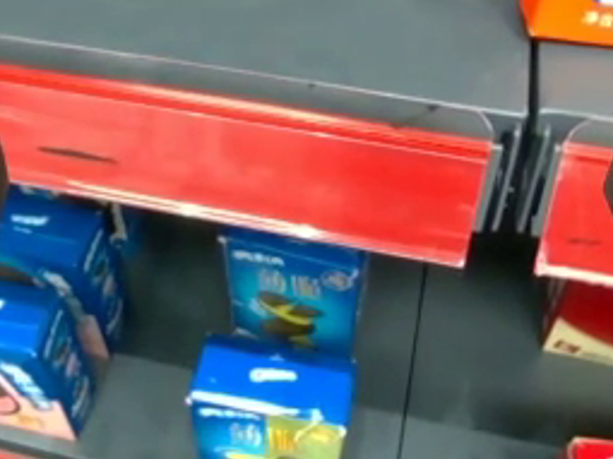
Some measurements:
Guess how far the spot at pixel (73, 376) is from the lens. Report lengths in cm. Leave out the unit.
54.5

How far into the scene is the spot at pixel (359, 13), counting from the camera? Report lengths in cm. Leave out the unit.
25.7

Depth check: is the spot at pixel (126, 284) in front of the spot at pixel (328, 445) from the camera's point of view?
Nope

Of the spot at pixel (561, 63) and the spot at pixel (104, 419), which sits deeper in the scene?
spot at pixel (104, 419)

